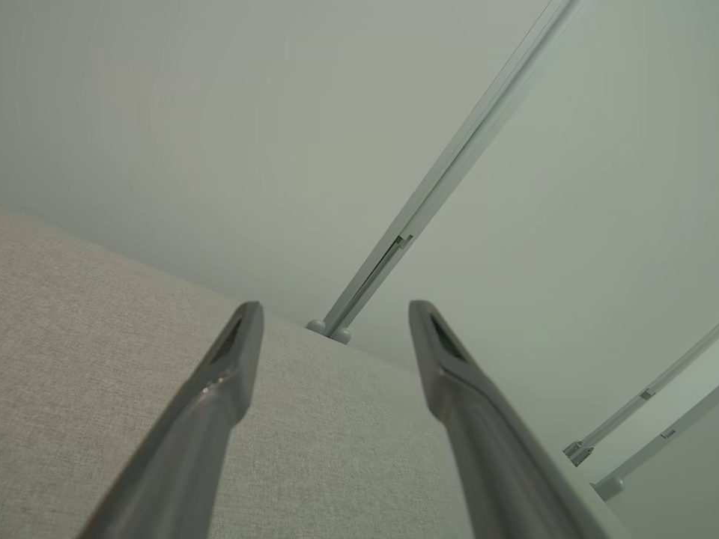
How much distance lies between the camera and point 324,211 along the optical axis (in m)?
0.708

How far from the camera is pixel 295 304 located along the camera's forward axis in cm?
78.8

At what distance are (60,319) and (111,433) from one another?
0.368 ft

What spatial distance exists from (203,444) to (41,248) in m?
0.384

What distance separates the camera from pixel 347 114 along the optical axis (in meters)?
0.642

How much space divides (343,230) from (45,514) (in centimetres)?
61.8

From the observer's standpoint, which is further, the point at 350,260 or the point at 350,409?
the point at 350,260

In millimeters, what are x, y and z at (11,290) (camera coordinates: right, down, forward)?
(-268, 15, 264)

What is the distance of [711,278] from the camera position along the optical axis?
1.004 metres

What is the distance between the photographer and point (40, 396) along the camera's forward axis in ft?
0.688

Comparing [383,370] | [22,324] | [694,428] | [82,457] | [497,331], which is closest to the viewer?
[82,457]

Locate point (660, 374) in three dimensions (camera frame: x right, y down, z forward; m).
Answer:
(0.940, 0.329, 1.141)

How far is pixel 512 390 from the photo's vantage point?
1053 millimetres

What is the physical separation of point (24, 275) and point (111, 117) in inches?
15.10

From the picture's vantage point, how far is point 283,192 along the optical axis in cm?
67.4

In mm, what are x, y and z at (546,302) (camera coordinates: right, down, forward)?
(469, 84, 934)

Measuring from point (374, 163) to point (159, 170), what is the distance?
14.69 inches

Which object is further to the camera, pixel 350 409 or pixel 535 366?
pixel 535 366

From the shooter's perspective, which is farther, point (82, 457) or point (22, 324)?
point (22, 324)

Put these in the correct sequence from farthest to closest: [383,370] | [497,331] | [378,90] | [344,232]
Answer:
[497,331] → [344,232] → [378,90] → [383,370]

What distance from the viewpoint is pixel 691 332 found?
42.88 inches

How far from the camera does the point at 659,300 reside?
3.296ft

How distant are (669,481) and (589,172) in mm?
1169
